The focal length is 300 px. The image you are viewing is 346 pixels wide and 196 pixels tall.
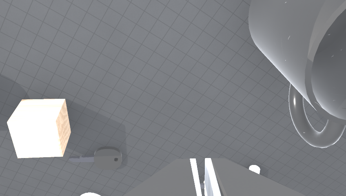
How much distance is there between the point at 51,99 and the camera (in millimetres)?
223

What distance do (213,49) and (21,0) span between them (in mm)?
132

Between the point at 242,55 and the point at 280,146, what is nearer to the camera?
the point at 242,55

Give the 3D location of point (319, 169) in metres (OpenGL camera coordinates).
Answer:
(0.143, -0.070, -0.292)

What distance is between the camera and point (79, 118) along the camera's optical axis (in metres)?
0.237

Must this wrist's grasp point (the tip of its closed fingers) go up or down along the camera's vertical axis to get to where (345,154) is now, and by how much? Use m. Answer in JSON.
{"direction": "down", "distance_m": 0.024}

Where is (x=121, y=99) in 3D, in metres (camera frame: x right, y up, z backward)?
(-0.040, -0.001, -0.232)

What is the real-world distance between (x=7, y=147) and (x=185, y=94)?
0.498ft

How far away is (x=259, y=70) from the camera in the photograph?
0.230m

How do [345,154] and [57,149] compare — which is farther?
[345,154]

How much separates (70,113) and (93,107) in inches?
0.74

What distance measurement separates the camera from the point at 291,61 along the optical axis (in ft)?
0.489

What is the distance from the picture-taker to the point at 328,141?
0.176 meters

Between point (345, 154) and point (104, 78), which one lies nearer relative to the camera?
point (104, 78)

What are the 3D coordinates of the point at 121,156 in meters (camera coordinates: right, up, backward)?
(-0.044, -0.051, -0.260)

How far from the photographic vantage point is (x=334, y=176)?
0.982ft

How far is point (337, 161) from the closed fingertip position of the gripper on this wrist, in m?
0.234

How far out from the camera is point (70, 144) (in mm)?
249

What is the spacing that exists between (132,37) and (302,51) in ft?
0.374

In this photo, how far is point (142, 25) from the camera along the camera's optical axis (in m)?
0.204

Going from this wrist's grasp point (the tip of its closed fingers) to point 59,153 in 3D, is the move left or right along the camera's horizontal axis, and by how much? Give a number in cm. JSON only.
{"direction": "left", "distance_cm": 9.1}

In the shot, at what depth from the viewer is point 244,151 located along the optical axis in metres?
0.271

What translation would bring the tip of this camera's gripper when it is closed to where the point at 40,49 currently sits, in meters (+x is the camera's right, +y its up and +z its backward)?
(-0.102, 0.063, -0.093)

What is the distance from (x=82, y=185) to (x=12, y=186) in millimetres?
61

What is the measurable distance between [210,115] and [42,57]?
0.135m
